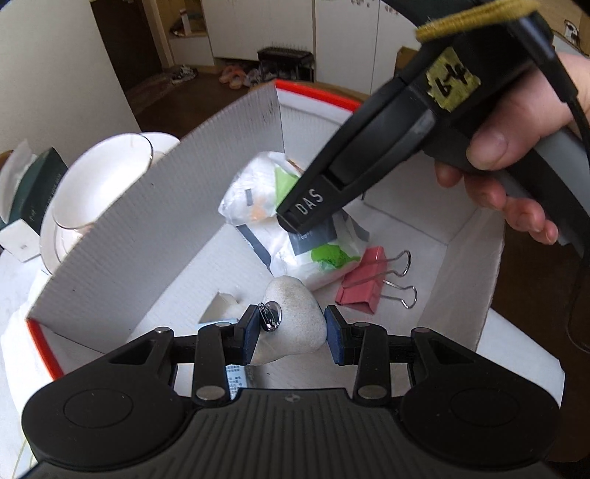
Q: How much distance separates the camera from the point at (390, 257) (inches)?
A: 9.4
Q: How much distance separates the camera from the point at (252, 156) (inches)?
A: 9.8
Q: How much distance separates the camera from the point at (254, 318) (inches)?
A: 4.9
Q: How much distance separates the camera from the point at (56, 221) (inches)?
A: 6.7
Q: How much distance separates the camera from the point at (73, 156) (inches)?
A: 31.5
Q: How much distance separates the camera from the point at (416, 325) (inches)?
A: 8.0
